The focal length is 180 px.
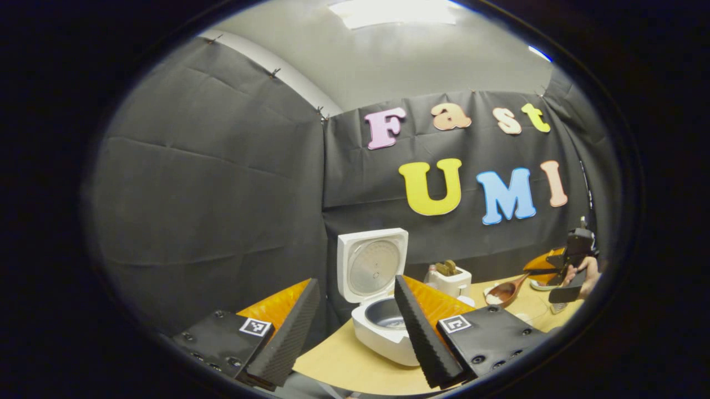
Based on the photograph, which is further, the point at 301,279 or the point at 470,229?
the point at 301,279

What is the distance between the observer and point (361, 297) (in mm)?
506

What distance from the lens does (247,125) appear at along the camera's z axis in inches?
25.21

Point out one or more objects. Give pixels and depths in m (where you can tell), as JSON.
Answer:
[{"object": "toaster", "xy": [450, 280], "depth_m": 0.578}, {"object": "worktop", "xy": [355, 366]}, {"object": "rice cooker", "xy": [383, 327], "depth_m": 0.359}]

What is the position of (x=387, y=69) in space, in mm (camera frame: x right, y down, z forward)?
(446, -2072, 1763)

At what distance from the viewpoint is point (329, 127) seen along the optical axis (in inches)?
51.68

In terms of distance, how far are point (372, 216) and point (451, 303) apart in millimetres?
934

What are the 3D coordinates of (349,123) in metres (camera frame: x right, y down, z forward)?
(-0.046, -0.675, 1.237)

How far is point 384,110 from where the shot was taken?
3.707ft

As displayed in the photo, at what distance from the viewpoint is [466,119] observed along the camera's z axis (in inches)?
33.02

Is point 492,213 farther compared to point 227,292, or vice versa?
point 492,213

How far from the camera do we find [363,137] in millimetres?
1158

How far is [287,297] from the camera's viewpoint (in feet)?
0.339

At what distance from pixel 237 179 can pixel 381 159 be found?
81.5 centimetres

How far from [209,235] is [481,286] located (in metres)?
1.261

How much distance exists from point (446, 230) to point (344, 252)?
63.4cm

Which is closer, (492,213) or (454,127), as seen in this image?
(492,213)

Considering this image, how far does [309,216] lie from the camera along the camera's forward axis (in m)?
1.040
